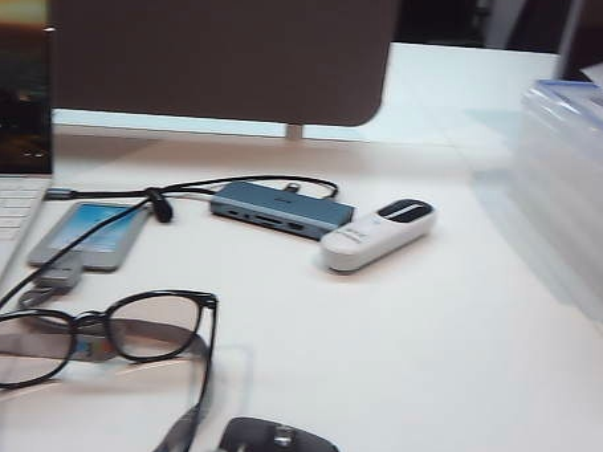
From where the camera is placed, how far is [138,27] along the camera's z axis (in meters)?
0.661

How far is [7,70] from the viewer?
0.549 metres

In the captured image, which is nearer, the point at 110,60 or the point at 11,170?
the point at 11,170

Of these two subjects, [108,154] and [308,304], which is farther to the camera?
[108,154]

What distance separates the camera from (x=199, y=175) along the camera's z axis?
0.615 m

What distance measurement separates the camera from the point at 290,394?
0.337 metres

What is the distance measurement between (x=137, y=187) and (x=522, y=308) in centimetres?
35.8

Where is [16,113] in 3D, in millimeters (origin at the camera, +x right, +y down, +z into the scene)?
(-264, -104, 554)

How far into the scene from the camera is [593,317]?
436 mm

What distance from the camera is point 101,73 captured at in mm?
683

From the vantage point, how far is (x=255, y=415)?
1.051 ft

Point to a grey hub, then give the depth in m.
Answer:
(281, 210), 0.518 m

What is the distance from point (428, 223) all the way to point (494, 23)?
358.1 centimetres

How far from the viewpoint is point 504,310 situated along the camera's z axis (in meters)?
0.434

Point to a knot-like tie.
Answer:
(157,204)

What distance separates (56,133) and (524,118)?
51.0 cm

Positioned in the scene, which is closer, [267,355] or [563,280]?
[267,355]

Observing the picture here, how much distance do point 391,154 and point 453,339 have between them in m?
0.358

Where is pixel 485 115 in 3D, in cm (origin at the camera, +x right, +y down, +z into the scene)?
(27.2, -16.3, 90.4)
